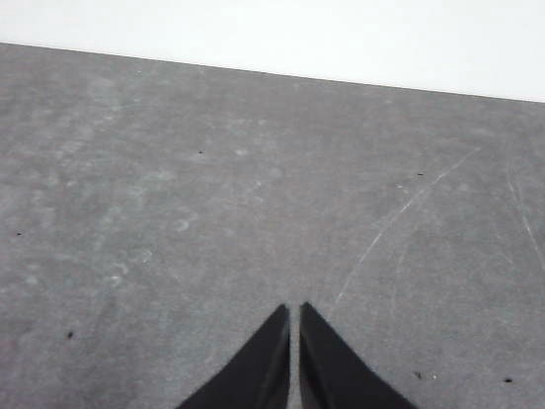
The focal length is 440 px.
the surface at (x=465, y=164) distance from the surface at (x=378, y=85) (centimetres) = 25
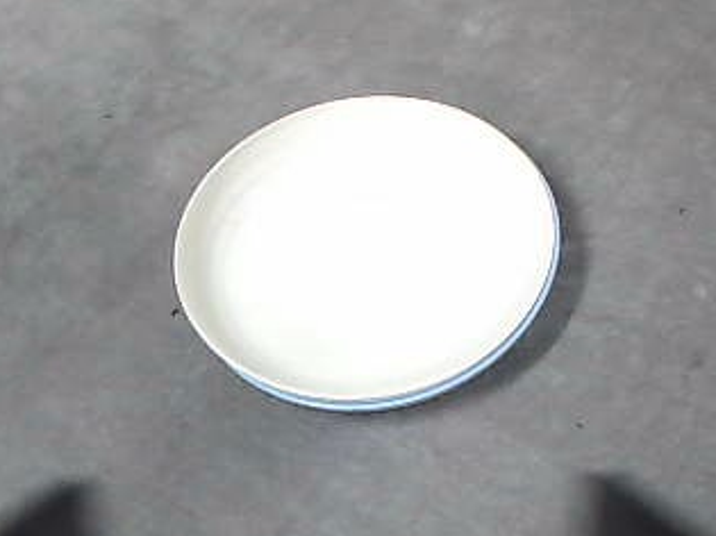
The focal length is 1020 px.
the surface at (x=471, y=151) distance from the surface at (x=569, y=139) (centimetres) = 6
